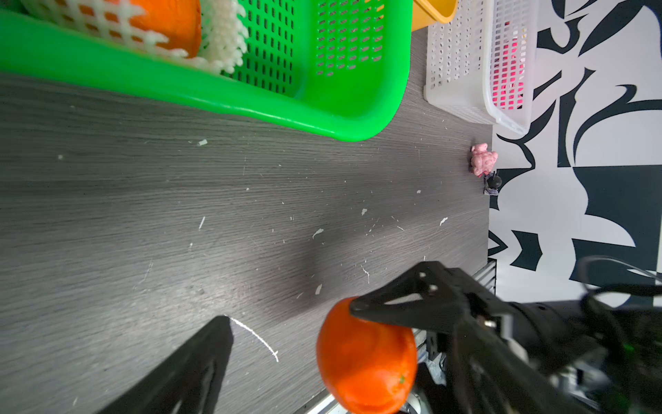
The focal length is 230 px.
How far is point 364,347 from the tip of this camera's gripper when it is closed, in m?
0.078

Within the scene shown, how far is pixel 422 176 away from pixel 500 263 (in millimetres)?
505

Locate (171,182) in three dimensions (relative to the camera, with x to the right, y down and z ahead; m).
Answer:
(-0.116, -0.011, 0.162)

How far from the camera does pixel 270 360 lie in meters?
0.221

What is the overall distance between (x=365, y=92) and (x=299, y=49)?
89 millimetres

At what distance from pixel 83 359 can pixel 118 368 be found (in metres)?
0.020

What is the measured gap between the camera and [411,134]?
1.187 ft

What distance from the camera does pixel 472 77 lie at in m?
0.295

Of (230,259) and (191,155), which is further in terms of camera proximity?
(230,259)

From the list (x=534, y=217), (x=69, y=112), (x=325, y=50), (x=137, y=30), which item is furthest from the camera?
(x=534, y=217)

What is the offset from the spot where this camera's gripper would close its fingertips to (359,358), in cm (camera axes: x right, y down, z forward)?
(1.5, 4.9, 5.9)

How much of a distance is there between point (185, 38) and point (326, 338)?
0.196 meters

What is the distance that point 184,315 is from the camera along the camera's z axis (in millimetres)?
172

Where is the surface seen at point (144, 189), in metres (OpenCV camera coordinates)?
(-0.127, -0.006, 0.153)

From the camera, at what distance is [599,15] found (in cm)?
51.8

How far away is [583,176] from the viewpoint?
0.552m

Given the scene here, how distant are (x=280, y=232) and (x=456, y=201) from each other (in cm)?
41.1

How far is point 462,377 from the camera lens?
0.302ft

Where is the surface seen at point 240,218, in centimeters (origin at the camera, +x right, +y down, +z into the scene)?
(-8.2, 1.5, 19.5)

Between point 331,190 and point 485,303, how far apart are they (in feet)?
0.545

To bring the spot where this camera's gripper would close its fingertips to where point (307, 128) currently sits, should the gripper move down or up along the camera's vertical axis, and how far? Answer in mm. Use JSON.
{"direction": "up", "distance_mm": 86}

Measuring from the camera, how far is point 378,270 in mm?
326

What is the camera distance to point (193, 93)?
0.086 m

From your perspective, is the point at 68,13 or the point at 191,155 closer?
the point at 68,13

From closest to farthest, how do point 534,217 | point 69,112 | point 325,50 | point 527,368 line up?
1. point 527,368
2. point 69,112
3. point 325,50
4. point 534,217

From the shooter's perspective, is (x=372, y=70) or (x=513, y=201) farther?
(x=513, y=201)

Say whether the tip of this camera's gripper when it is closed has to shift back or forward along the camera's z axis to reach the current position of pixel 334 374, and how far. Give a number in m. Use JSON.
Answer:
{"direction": "forward", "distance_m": 0.062}
